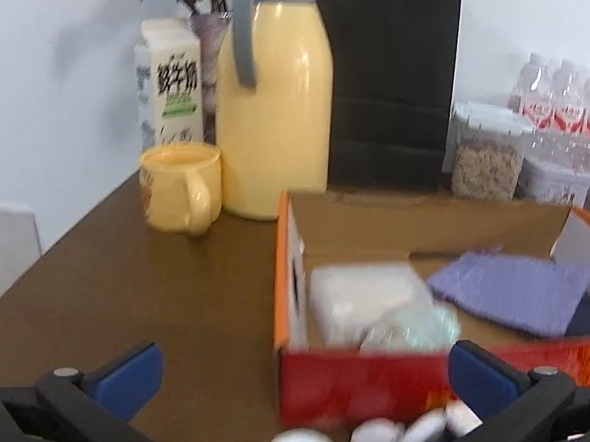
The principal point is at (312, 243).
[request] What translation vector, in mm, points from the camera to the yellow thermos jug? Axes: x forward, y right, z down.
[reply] [467, -35, -151]
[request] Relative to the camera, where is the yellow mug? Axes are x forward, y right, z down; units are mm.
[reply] [460, -133, -59]
